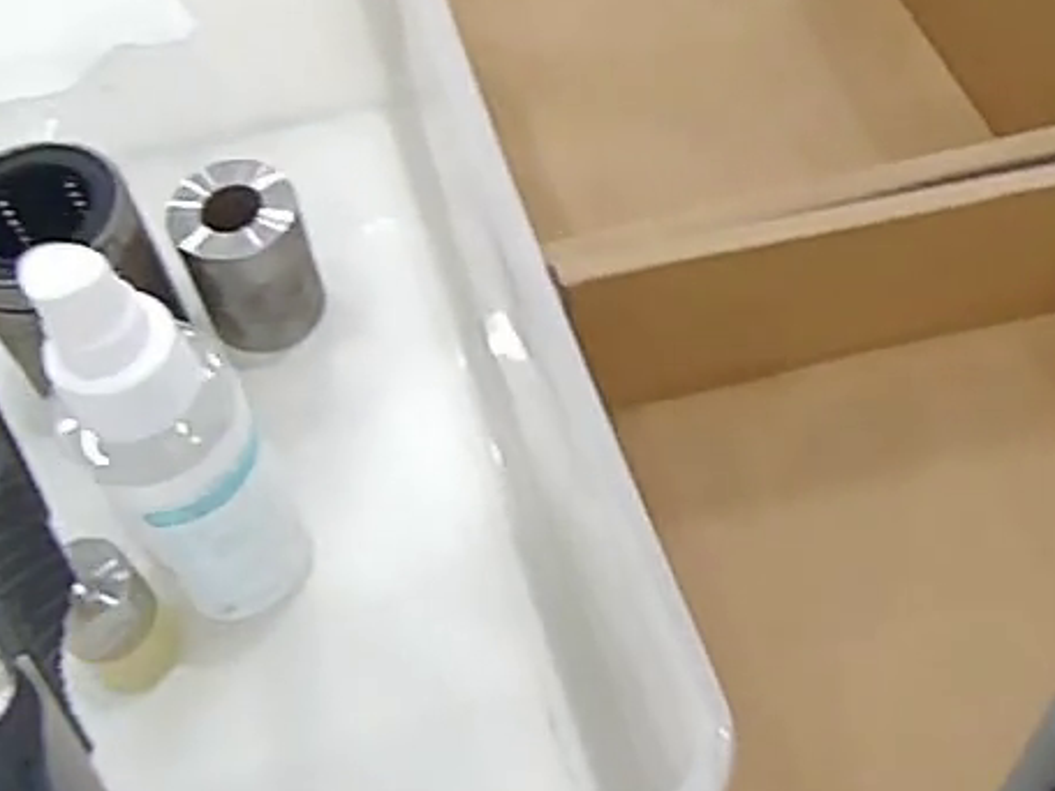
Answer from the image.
(1) Say right or left: which way should the grey metal cylinder move to be centred horizontally in this photo?
Solution: right
(2) Compared with the grey metal cylinder, is the small spray bottle down or up in the picture?
Solution: down
(3) The camera is staying still. Which way should the small spray bottle move so it's centred from side to side in the photo?
Solution: right
(4) Is the grey metal cylinder under 3.2 inches wide?
Solution: yep
